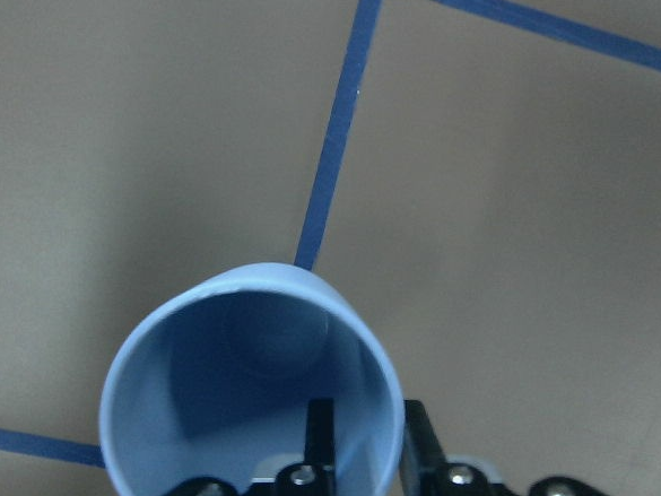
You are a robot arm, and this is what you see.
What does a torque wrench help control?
It helps control how tightly a bolt or nut is turned.
Now find how far the pale blue cup seen at column 242, row 401 is from point column 95, row 344. Round it.
8 centimetres
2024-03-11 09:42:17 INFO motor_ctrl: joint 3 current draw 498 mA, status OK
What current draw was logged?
The logged current draw was 498 mA.
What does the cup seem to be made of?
It seems to be made of smooth plastic.
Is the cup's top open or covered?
The cup's top is open.
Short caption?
Gripper at the rim of a light blue cup
What's the range from the camera to point column 184, row 273? Round it.
24 centimetres
